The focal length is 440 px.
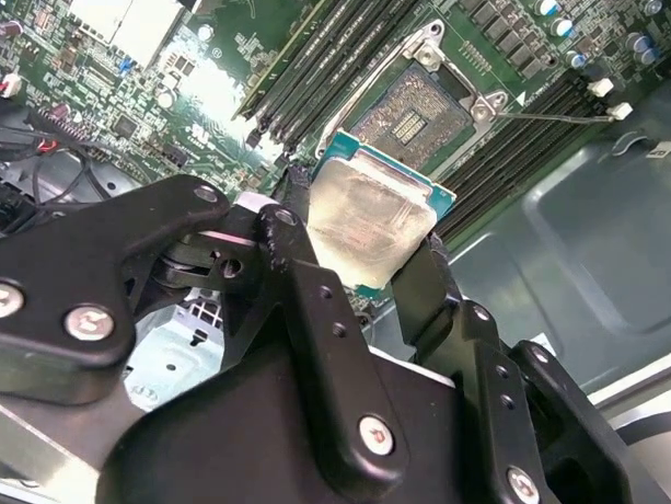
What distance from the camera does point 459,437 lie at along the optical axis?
8.0 centimetres

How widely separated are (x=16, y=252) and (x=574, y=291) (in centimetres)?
23.1

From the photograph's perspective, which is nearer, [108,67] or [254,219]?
[254,219]

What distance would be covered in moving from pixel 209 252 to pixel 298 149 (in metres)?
0.18

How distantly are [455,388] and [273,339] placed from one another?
0.04m

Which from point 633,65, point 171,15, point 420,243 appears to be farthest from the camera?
point 633,65

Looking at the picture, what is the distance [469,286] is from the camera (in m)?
0.28

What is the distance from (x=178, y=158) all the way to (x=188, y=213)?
20.1cm

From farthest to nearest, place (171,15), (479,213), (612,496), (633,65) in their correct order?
(479,213)
(633,65)
(171,15)
(612,496)

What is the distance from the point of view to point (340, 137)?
13.1cm

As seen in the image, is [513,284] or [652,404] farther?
[652,404]

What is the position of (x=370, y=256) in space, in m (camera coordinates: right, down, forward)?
(0.012, 0.002, 0.151)

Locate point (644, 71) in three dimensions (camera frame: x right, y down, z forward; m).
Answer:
(0.175, -0.102, 0.244)

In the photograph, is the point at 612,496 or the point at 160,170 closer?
the point at 612,496

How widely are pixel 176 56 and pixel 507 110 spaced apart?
0.19 m

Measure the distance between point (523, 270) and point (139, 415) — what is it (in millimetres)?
239

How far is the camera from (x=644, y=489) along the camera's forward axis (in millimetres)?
83

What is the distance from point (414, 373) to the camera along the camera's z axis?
0.296ft

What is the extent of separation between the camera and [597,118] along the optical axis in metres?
0.25

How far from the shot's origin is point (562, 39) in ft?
0.77

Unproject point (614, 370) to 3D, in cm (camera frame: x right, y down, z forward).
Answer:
(11.5, 4.9, 17.9)

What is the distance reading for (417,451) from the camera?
7.2 centimetres

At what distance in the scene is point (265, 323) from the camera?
0.09 m
